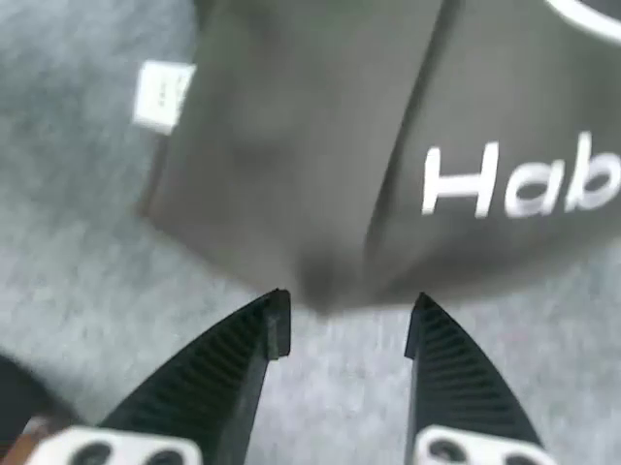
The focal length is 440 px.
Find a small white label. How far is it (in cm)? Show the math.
Location: (163, 95)
Opposite edges: (147, 128), (169, 62)
Span in the image = sqrt((169 - 147)^2 + (128 - 62)^2) = 70 px
Actual span ≈ 2.4 cm
Depth = focal length * actual span / span in the image = 440 * 2.4 / 70 = 15.1 cm
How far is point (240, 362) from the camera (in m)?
0.101
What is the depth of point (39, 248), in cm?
17.4
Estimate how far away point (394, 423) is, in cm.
21.9
